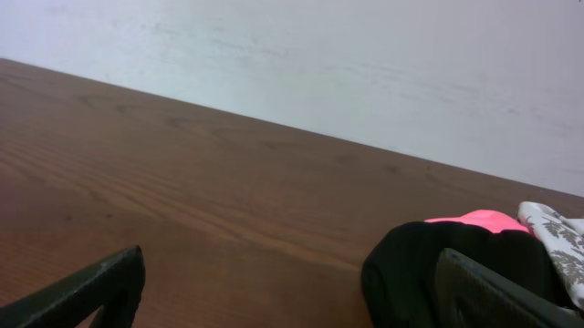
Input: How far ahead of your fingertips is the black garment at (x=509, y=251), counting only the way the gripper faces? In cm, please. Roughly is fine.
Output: Roughly 15 cm
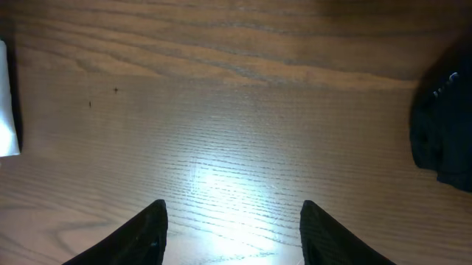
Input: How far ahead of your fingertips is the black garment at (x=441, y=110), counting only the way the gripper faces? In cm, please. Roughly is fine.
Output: Roughly 9 cm
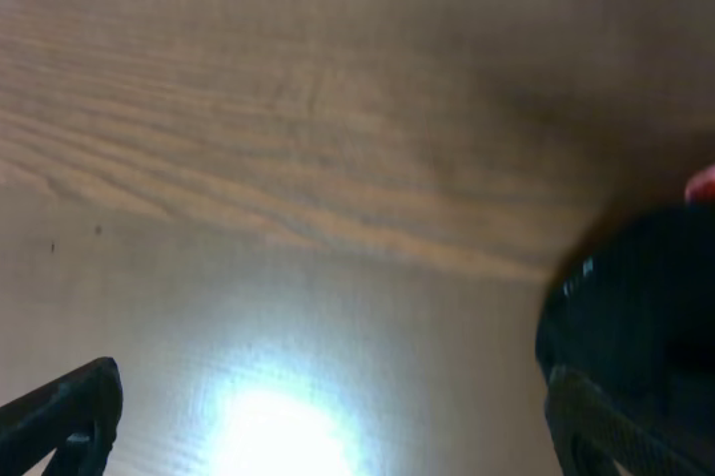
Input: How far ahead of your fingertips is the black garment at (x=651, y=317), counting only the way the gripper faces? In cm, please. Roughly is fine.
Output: Roughly 9 cm
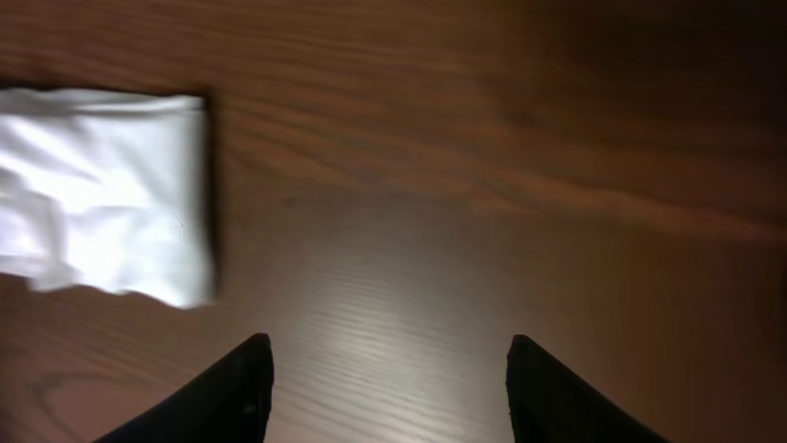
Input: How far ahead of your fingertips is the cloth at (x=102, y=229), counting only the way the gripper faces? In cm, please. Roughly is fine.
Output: Roughly 19 cm
